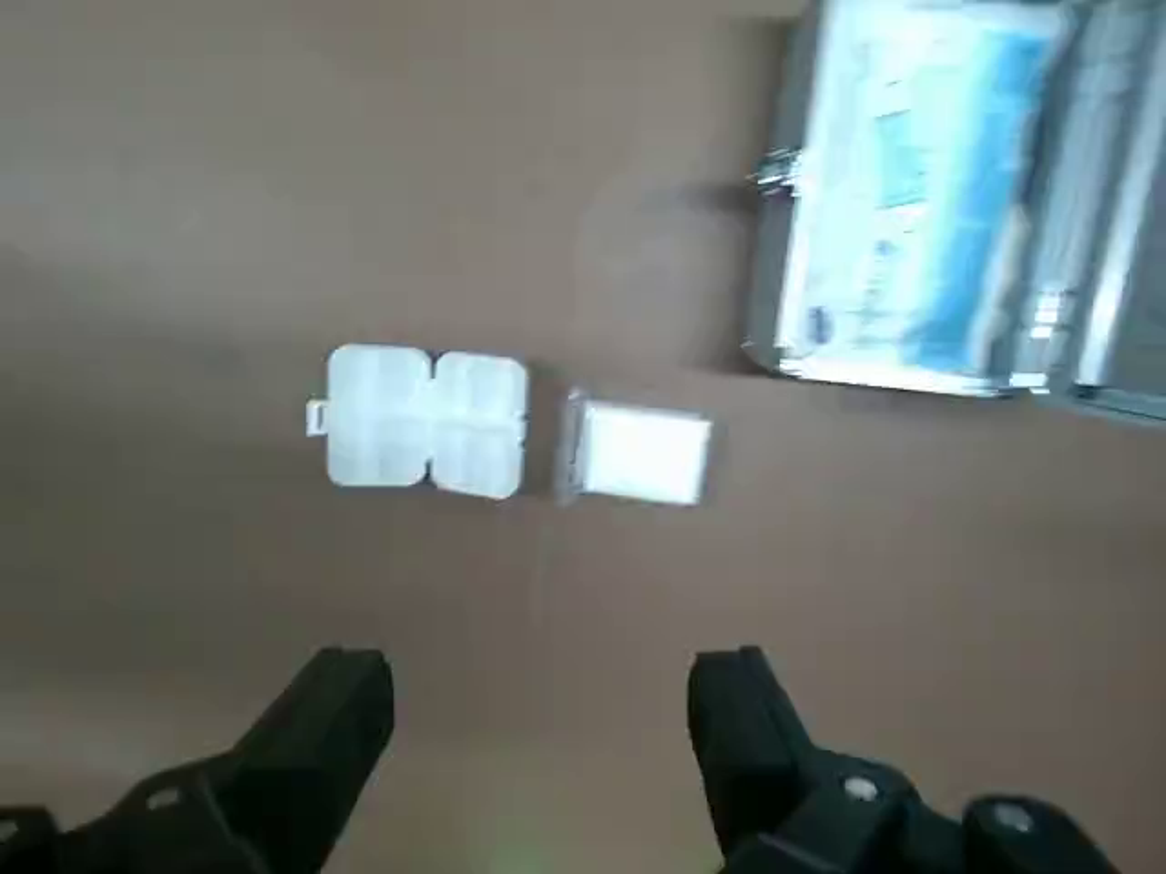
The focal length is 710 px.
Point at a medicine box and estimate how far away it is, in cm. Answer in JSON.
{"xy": [379, 419], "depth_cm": 55.7}
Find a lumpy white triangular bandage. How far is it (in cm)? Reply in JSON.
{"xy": [429, 421], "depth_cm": 56.0}
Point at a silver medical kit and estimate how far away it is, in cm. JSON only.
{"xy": [920, 201], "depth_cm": 44.7}
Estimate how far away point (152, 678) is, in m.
0.623
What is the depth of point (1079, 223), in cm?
42.2
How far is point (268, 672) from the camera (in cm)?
62.0
